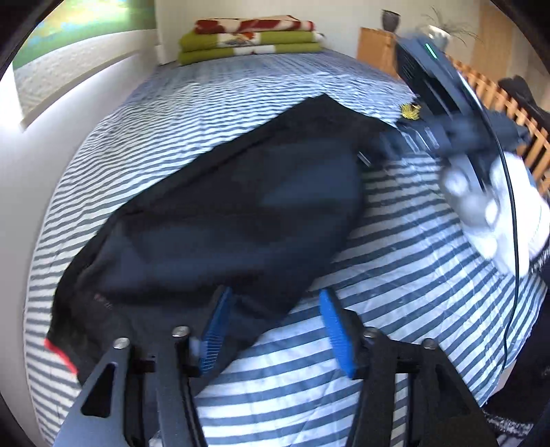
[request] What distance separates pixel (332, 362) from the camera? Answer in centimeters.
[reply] 15.1 cm
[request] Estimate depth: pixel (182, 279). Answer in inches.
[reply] 6.6 in
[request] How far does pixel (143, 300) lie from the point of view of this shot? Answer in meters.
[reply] 0.164 m
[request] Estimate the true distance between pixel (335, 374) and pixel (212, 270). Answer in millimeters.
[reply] 138 mm
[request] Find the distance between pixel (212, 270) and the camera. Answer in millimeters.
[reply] 169 mm
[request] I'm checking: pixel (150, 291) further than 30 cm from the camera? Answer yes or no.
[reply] no
